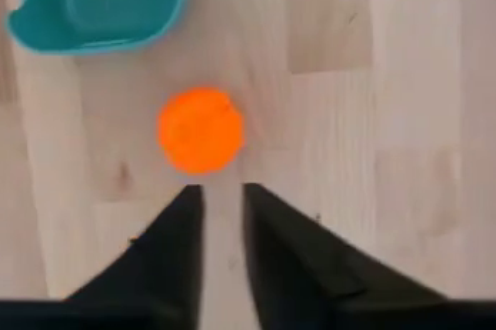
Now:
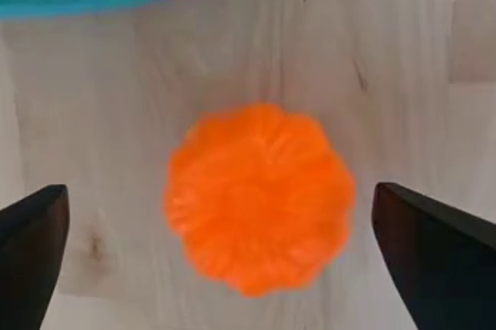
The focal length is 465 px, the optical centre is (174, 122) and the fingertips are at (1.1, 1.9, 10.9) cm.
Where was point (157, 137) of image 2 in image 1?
[154, 111]
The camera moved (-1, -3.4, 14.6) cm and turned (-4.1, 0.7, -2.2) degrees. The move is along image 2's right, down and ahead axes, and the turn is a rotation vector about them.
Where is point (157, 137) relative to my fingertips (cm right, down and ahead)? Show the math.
Same point in image 1: (154, 111)
Lens distortion: small
Without the rotation = (154, 111) rotated by (4.1, -0.7, 2.2) degrees = (149, 77)
Disparity in y = 77 - 137 = -60 px
Pixels from centre = 77 - 122 = -45 px
Depth = (focal length * move down - pixels from centre * move ahead) / disparity = (465 * (-3.4) - (-45) * 14.6) / (-60) = (-1581 - (-657)) / (-60) = -924 / (-60) = 15.4 cm
Right of the camera = (x - centre x) * depth / focal length = (157 - 174) * 15.4 / 465 = -0.6 cm
Down from the camera = (y - centre y) * depth / focal length = (137 - 122) * 15.4 / 465 = 0.5 cm
From the fingertips = (right, down, depth) - fingertips = (-0.6, 0.5, 15.4) - (1.1, 1.9, 10.9) = (-1.7, -1.4, 4.5) cm
Between the fingers? no
